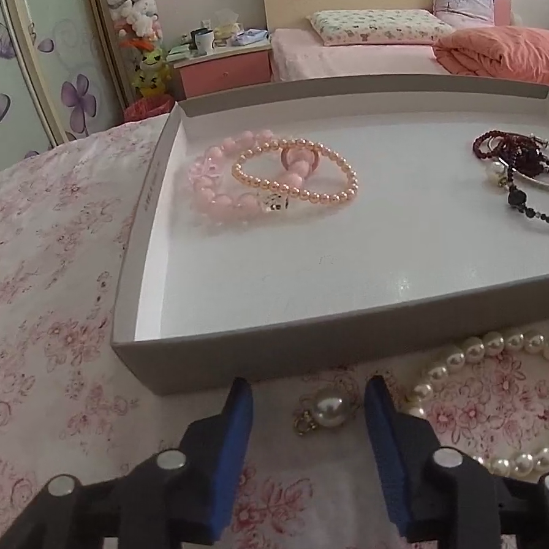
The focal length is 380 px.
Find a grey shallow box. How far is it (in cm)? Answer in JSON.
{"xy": [428, 260], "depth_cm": 16.6}
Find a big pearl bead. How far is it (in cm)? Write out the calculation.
Location: (329, 404)
Edges: (310, 407), (351, 407)
Size in pixels = 351 - 310 = 41 px
Actual size ~ 1.3 cm
Depth = focal length * actual size / size in pixels = 380 * 1.3 / 41 = 12.0 cm
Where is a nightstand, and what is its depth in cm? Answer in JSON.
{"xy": [231, 67], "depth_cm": 152.3}
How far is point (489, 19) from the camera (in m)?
1.532
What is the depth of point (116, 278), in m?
0.174
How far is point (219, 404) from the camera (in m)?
0.129
